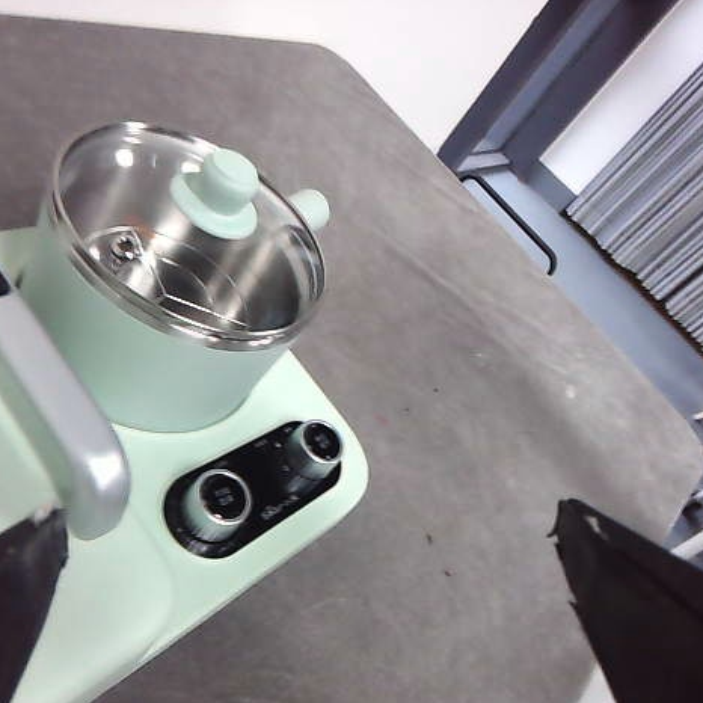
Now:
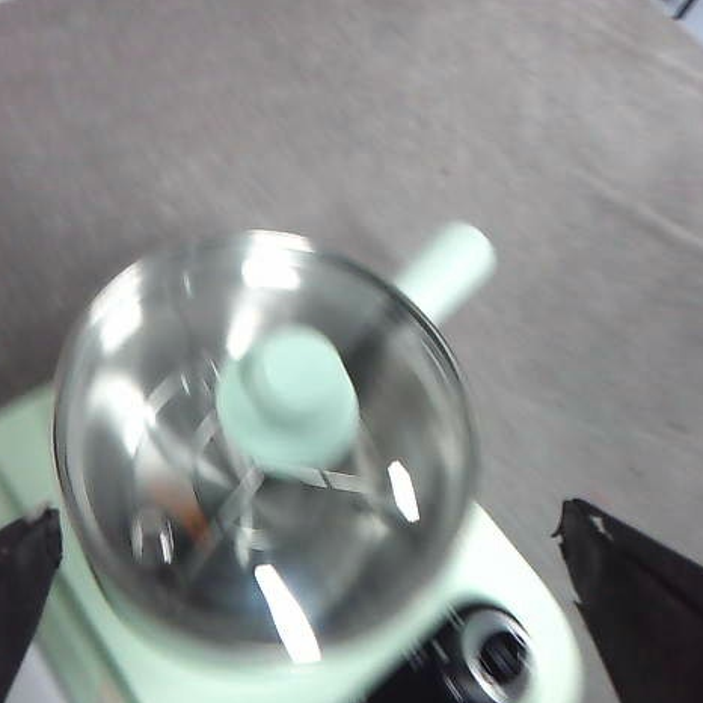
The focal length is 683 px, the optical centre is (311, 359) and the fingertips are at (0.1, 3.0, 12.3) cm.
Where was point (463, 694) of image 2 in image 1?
[291, 468]
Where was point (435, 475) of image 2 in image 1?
[292, 299]
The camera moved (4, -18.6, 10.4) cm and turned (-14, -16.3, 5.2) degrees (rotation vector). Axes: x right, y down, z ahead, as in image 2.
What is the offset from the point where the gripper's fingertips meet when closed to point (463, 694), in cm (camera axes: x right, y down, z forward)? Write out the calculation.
Match in image 1: (291, 468)
Lens distortion: small
With the camera's turn undone = (291, 468) rotated by (14, 16.3, -5.2) degrees = (492, 292)
Parallax in y = 292 - 694 = -402 px
Pixels from centre = 292 - 359 = -67 px
Depth = (focal length * move down - pixels from centre * move ahead) / parallax = (683 * (-18.6) - (-67) * 10.4) / (-402) = (-12703.8 - (-696.8)) / (-402) = -12007 / (-402) = 29.9 cm
Right of the camera = (x - centre x) * depth / focal length = (463 - 311) * 29.9 / 683 = 6.7 cm
Down from the camera = (y - centre y) * depth / focal length = (694 - 359) * 29.9 / 683 = 14.7 cm
Offset = (right, down, depth) - fingertips = (6.7, 14.7, 29.9) - (0.1, 3.0, 12.3) = (6.6, 11.7, 17.6) cm
Between the fingers? no
